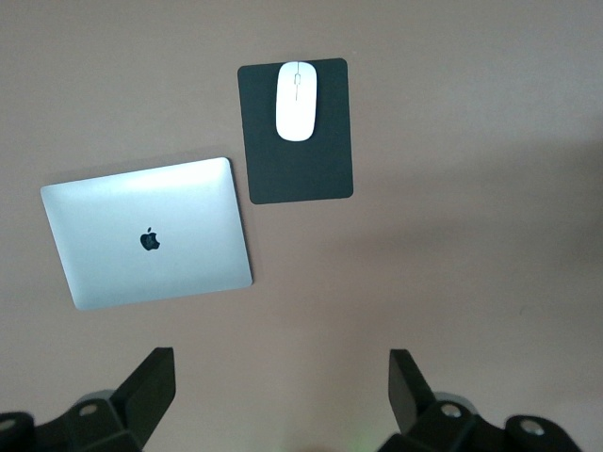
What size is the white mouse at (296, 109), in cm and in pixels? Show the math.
Actual size ~ 11.0 cm
Edge pixels: (296, 61), (296, 140)
Size in the image = 140 - 61 = 79 px
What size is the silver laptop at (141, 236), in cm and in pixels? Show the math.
Actual size ~ 30.3 cm
Edge pixels: (59, 250), (240, 221)
Size in the image = sqrt((240 - 59)**2 + (250 - 221)**2) = 183 px
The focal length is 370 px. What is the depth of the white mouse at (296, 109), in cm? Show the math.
Distance = focal length * actual size / size in the image = 370 * 11.0 / 79 = 51.5 cm
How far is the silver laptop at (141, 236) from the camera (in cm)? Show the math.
Distance = focal length * actual size / size in the image = 370 * 30.3 / 183 = 61.3 cm
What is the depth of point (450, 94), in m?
0.56
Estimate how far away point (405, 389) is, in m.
0.13
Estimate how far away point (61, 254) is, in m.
0.59
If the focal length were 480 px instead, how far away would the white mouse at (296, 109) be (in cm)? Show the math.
Distance = focal length * actual size / size in the image = 480 * 11.0 / 79 = 66.8 cm
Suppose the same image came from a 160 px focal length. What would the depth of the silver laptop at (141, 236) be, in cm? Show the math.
Distance = focal length * actual size / size in the image = 160 * 30.3 / 183 = 26.5 cm
